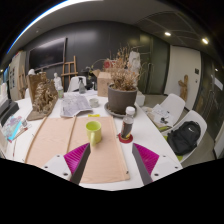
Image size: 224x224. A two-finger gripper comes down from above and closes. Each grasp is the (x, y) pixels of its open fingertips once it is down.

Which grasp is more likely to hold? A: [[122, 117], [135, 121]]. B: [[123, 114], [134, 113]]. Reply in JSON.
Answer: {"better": "B", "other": "misses"}

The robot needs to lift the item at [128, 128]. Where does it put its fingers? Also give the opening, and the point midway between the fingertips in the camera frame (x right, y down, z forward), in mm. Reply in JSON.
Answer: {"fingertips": [[123, 113], [135, 116]], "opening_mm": 62, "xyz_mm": [81, 18, 412]}

